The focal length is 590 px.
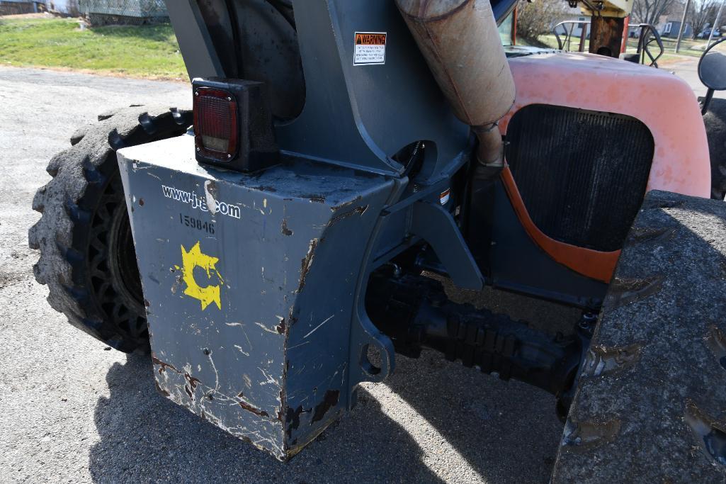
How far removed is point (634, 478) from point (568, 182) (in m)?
1.54

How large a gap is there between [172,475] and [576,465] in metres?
1.67

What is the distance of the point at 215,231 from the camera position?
1810 mm

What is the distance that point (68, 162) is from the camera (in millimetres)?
2617

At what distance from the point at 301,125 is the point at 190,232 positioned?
1.64ft

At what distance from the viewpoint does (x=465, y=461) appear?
8.40 feet

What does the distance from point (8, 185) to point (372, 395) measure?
4.50 meters

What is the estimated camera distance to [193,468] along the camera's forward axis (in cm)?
243

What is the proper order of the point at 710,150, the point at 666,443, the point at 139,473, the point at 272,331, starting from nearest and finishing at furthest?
the point at 666,443 < the point at 272,331 < the point at 139,473 < the point at 710,150

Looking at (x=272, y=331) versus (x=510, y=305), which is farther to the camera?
(x=510, y=305)

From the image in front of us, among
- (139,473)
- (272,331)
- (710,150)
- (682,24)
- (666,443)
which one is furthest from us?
(682,24)

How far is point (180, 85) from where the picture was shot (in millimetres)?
13414

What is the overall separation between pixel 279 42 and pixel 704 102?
2.79 m

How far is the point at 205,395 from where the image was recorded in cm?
210

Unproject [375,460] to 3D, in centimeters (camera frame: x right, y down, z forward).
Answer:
(5, 93, 252)

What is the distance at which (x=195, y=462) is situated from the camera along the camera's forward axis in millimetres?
2465

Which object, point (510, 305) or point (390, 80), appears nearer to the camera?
point (390, 80)

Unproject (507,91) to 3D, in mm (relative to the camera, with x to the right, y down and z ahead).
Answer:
(504, -526, 2072)

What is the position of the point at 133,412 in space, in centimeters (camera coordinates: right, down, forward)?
(-106, 79, 275)

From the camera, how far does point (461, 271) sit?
2416mm

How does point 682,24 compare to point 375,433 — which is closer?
point 375,433

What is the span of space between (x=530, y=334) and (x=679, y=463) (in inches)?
38.0

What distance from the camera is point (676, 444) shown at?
4.27 ft
